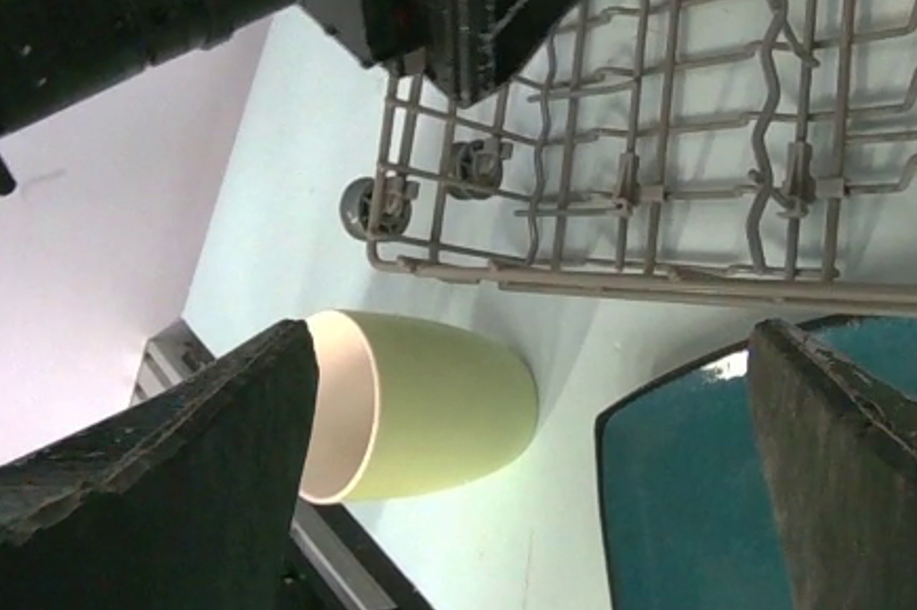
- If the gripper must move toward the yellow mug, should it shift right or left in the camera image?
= left
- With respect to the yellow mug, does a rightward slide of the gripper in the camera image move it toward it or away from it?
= away from it
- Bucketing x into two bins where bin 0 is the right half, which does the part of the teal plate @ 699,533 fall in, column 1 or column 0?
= column 0
